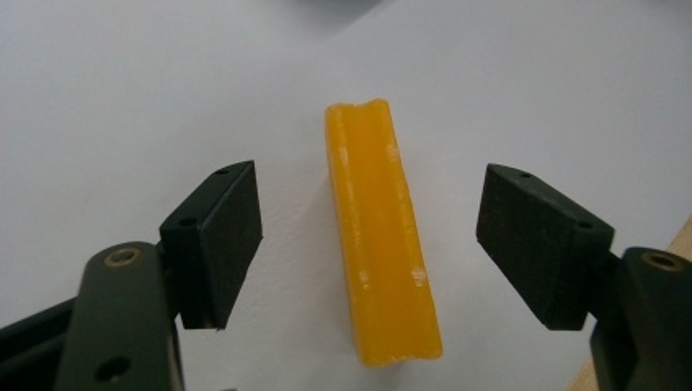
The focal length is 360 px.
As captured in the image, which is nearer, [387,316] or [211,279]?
[211,279]

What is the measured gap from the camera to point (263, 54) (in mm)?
247

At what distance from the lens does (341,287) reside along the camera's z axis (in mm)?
191

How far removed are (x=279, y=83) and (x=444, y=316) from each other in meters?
0.18

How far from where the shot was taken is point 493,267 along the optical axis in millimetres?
198

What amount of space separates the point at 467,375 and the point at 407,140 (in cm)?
13.7

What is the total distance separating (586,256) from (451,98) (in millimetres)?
184

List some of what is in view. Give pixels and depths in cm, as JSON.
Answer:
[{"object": "yellow soap bar", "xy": [379, 237], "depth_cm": 13.5}]

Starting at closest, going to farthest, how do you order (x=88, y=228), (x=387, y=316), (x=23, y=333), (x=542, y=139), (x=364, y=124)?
(x=23, y=333), (x=387, y=316), (x=364, y=124), (x=88, y=228), (x=542, y=139)

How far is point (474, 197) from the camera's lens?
0.701ft

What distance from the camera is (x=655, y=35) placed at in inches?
10.42

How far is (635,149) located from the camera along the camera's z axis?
229 mm

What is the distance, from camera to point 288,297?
18.8 centimetres

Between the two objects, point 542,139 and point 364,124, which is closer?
point 364,124

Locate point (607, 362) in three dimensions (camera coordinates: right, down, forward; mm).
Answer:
(49, 31, 66)

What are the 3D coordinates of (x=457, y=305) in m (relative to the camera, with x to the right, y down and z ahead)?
(0.060, 0.059, 0.190)

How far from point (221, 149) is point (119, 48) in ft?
0.37

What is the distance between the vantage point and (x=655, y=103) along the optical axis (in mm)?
243
